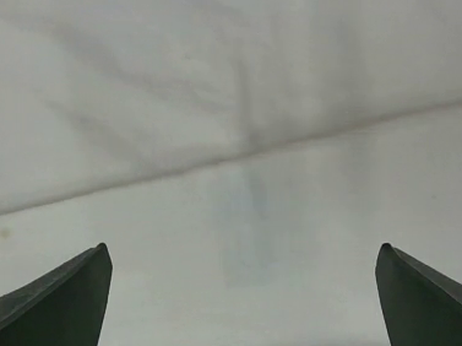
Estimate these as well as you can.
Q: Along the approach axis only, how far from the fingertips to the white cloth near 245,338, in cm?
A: 2.8cm
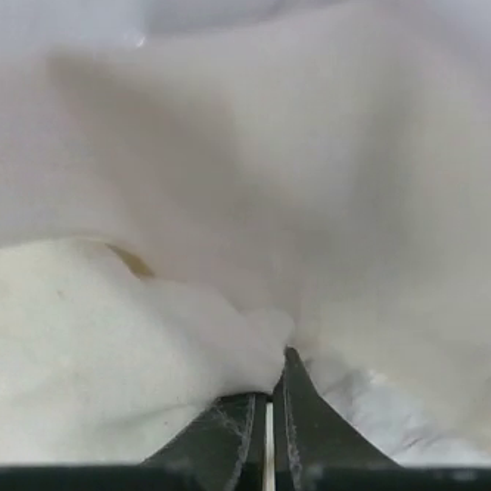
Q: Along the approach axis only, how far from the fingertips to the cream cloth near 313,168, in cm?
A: 4.2cm
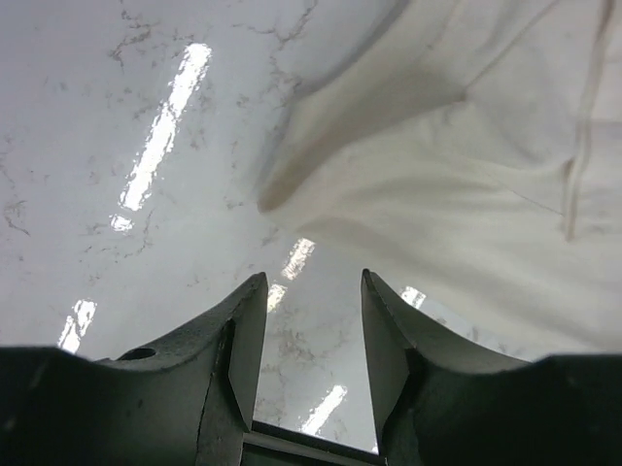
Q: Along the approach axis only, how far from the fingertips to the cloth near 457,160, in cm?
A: 10.4cm
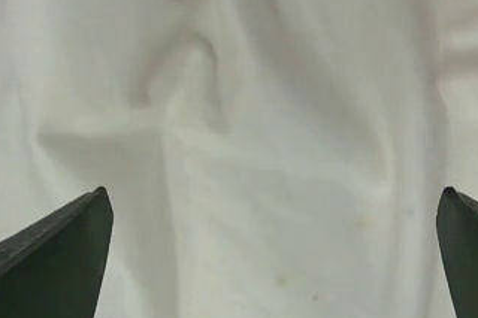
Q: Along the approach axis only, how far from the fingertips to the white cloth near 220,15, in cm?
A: 15.0cm
